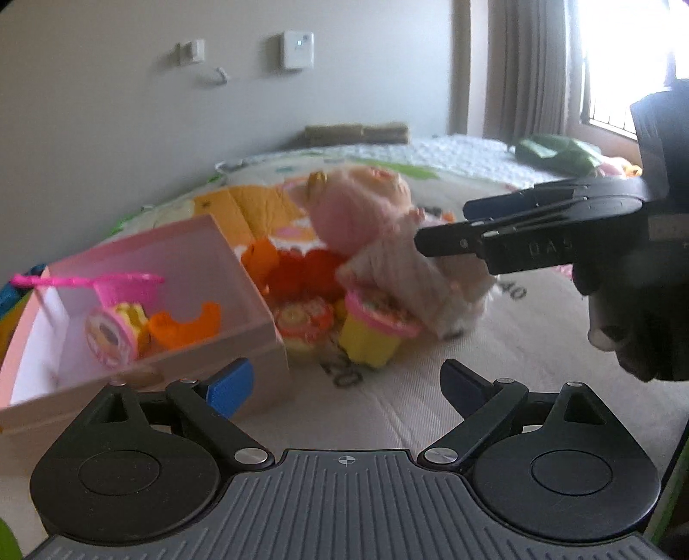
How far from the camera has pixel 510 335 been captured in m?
0.246

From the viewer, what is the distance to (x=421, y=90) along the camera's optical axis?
1.432m

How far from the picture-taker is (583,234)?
0.340 ft

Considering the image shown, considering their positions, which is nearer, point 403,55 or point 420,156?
point 420,156

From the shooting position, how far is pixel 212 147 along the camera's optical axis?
3.210ft

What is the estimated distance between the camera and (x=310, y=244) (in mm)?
388

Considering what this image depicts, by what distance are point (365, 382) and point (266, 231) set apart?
272mm

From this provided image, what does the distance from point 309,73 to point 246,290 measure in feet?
3.894

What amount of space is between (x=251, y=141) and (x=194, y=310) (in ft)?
3.227

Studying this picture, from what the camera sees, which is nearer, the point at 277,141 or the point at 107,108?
the point at 107,108

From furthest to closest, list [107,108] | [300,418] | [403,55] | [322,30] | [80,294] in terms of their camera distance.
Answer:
[403,55] > [322,30] > [107,108] > [80,294] > [300,418]

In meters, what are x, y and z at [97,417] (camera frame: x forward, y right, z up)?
(0.063, -0.069, -0.037)

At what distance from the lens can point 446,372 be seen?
0.399ft

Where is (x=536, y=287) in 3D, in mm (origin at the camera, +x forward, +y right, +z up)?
(301, 203, -4)

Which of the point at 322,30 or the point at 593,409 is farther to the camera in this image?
the point at 322,30

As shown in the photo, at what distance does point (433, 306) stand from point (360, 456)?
150mm

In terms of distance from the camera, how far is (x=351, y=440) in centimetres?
17.3

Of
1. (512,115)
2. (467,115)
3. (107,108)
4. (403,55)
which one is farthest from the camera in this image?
(512,115)

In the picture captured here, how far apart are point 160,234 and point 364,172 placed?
0.203 metres

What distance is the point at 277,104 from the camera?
1.053m

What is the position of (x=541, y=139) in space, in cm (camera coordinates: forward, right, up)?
(113.3, 86.7, 64.0)

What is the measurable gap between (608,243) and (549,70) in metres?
2.461

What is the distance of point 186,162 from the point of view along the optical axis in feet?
3.096
